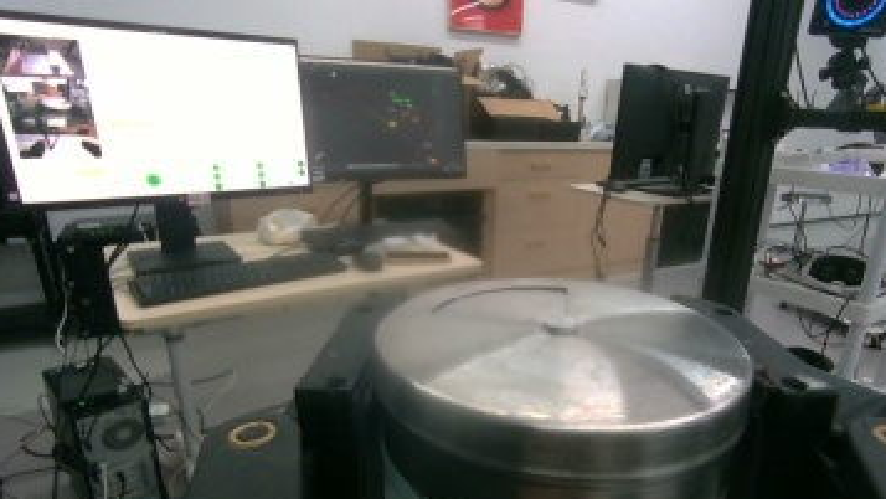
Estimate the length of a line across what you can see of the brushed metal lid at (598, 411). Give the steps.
Physical size ≈ 4.9 cm
Endpoints: (380, 401), (742, 418)
Size in pixels = √((742 − 380)² + (418 − 401)²) = 362 px
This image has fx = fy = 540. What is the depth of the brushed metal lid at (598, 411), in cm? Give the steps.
Distance = focal length × physical size ÷ size in pixels = 540 × 4.9 ÷ 362 = 7.3 cm
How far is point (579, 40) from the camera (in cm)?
325.7
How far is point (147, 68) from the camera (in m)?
1.102
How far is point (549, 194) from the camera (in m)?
2.937
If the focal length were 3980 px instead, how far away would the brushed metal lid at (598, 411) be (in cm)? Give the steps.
Distance = focal length × physical size ÷ size in pixels = 3980 × 4.9 ÷ 362 = 53.9 cm
